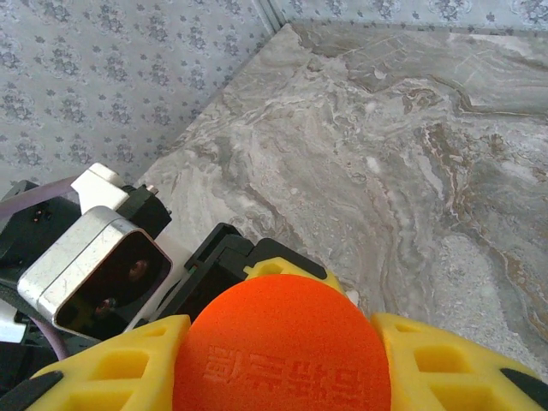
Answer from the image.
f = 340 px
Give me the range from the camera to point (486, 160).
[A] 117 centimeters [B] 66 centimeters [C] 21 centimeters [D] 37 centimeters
[D] 37 centimeters
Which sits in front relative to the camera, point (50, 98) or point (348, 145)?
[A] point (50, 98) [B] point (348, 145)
[B] point (348, 145)
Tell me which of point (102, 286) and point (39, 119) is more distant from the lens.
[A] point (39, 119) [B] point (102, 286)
[A] point (39, 119)
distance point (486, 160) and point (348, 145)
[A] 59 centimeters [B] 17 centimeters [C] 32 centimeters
[B] 17 centimeters
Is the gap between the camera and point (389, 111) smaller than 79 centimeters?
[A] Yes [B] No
[A] Yes
